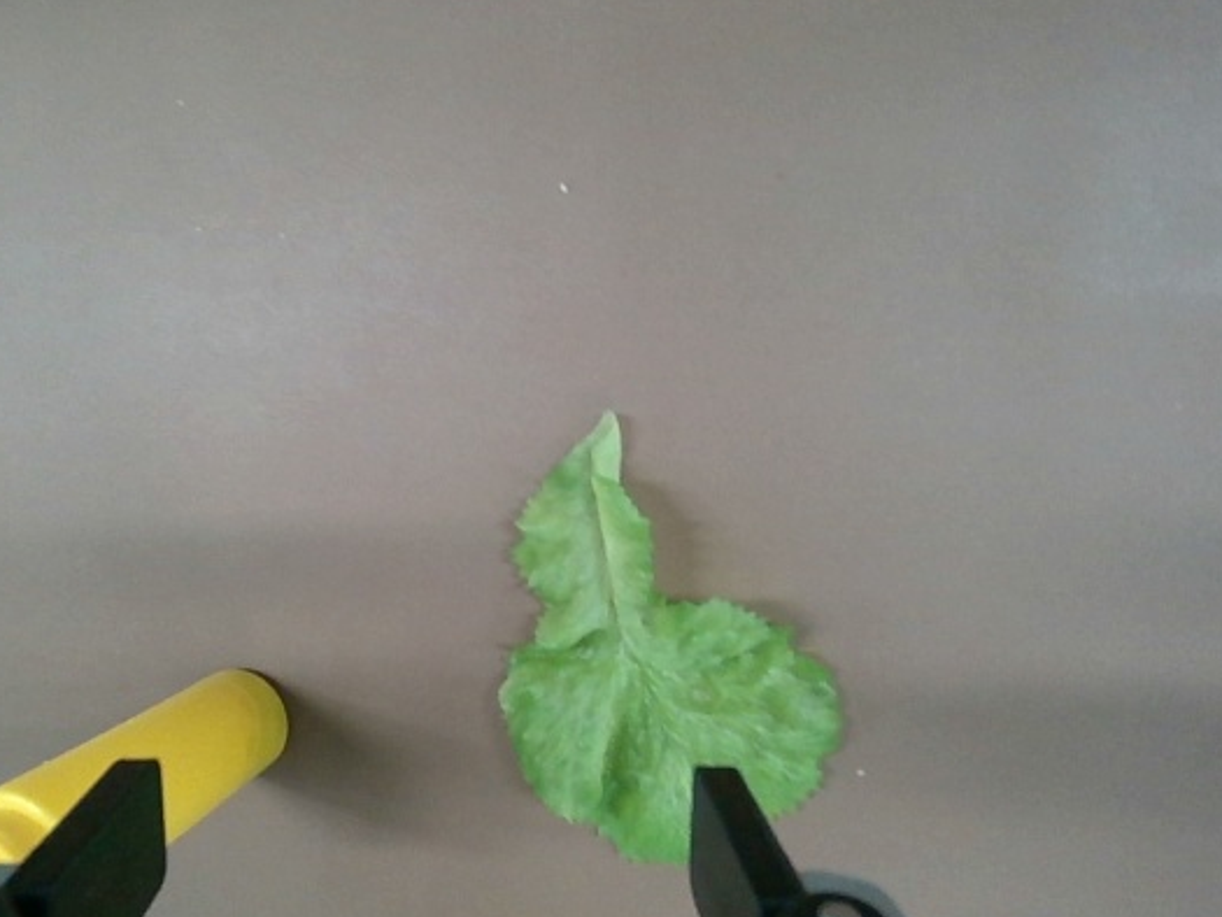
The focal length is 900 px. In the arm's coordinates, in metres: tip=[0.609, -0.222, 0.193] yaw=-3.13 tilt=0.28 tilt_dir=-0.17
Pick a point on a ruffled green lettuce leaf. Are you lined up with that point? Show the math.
Ruffled green lettuce leaf: at (664, 678)
Going straight down, the gripper lands at: (595, 581)
Error right in the image ~ 0.027 m
Error up in the image ~ -0.037 m
Image right, in the arm's axes = (cos(yaw), sin(yaw)) = (cos(-3.13), sin(-3.13)) = (-1.000, -0.012)
Image up, in the arm's axes = (-sin(yaw), cos(yaw)) = (0.012, -1.000)
Move = error right * image right + error up * image up = 0.027 * (-1.000, -0.012) + (-0.037) * (0.012, -1.000) = (-0.027, 0.037) m
Goal = tip + move = (0.609, -0.222) + (-0.027, 0.037) = (0.582, -0.185) m
Distance to move = sqrt((-0.027)**2 + 0.037**2) = 0.046 m
Lined up (within 0.02 m)? 0.046 >= 0.02, so no
